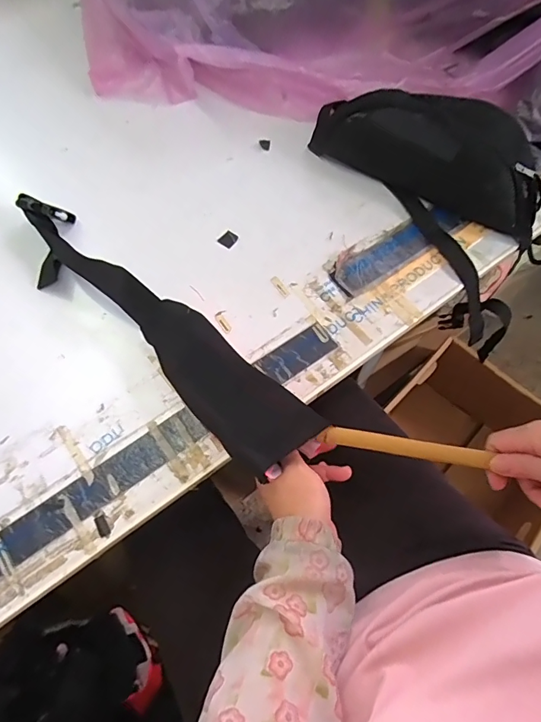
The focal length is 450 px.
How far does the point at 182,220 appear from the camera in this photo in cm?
57.6

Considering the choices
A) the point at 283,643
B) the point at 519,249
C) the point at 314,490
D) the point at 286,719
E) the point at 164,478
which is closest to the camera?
the point at 286,719

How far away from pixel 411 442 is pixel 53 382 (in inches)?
15.19

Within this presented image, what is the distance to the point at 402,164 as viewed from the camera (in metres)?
0.560

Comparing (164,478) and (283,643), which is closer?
(283,643)

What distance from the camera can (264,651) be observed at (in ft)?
1.022

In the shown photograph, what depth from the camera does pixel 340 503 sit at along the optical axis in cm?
44.1

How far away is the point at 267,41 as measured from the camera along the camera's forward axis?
618 mm

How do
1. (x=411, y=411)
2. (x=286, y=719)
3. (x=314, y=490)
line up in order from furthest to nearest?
(x=411, y=411) > (x=314, y=490) > (x=286, y=719)

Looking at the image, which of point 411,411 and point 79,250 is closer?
point 79,250

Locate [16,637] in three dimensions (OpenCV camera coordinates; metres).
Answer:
(-0.326, 0.354, 0.574)

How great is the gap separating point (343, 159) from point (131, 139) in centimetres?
29.8

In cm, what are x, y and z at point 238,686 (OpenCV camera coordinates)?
(-2.1, 21.6, 29.7)

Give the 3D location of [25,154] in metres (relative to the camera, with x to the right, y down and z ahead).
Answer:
(-0.347, -0.293, 0.635)

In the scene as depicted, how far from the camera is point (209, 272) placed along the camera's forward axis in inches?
21.36

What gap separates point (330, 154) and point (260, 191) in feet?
0.351

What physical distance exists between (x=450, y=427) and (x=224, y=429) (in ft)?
3.016

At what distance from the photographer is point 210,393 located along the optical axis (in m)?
0.456

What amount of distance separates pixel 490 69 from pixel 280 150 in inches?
11.15

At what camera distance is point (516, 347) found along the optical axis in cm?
128.9

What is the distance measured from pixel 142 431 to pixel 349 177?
41.9 cm

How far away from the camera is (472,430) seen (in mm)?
1189

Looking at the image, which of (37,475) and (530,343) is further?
(530,343)
